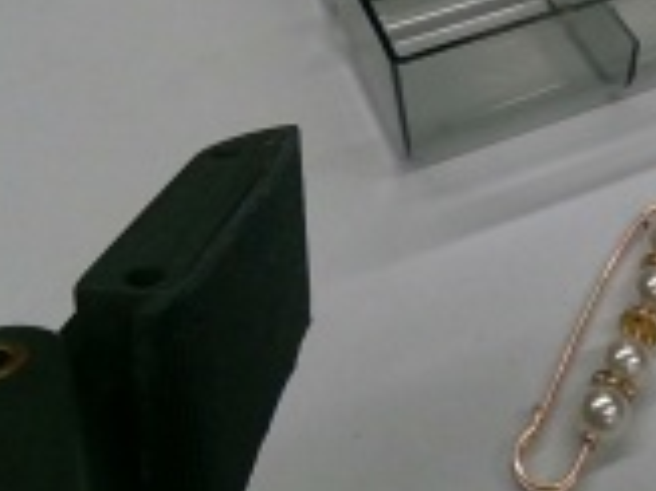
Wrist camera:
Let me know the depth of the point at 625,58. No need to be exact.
210 mm

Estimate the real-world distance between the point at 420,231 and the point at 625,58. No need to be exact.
68 mm

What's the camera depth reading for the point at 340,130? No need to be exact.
239 mm

